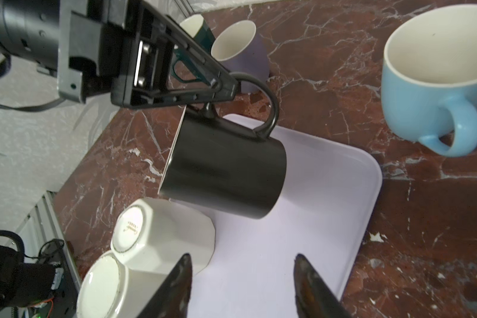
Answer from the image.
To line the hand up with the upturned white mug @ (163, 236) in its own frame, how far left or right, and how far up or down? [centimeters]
Go 8.5 cm to the left and 8.8 cm down.

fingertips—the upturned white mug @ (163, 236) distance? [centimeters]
About 15.2 cm straight-line.

